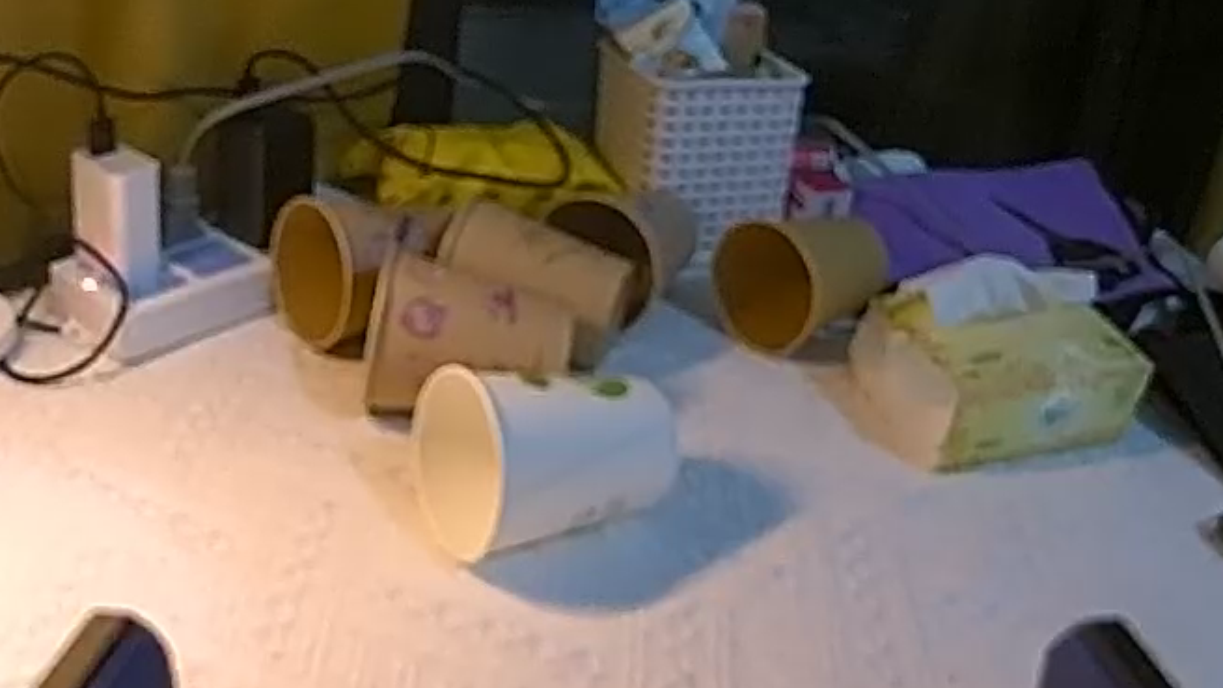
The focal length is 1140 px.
- Compute the position of the cup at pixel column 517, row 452 relative to the camera in inches. Axis convention: x right, y down, z forward.
= (-1.0, 1.7, 15.1)
